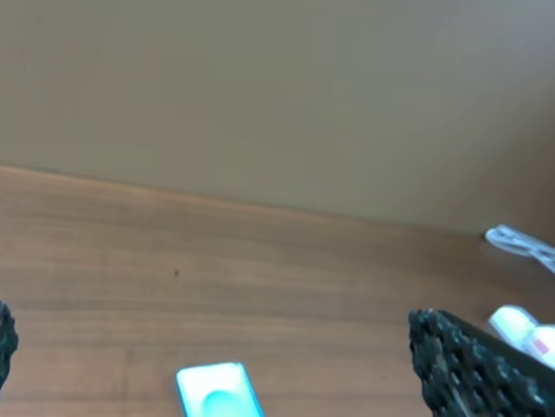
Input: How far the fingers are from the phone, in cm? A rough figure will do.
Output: 34
